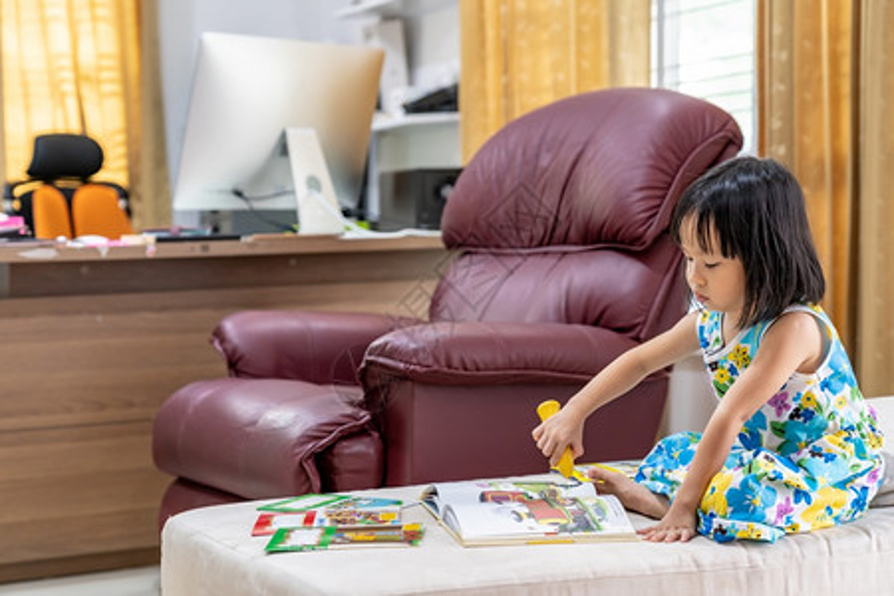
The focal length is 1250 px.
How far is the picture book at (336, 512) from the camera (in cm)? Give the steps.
Endpoints: (256, 518), (403, 505)
True span ≈ 19.8 cm
Apparent span = √((403 - 256)² + (518 - 505)²) = 148 px
Distance from the camera = focal length × true span / apparent span = 1250 × 19.8 / 148 = 167.2 cm
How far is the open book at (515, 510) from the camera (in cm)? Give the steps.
Endpoints: (430, 514), (622, 504)
True span ≈ 25.1 cm
Apparent span = √((622 - 430)² + (514 - 504)²) = 192 px
Distance from the camera = focal length × true span / apparent span = 1250 × 25.1 / 192 = 163.4 cm
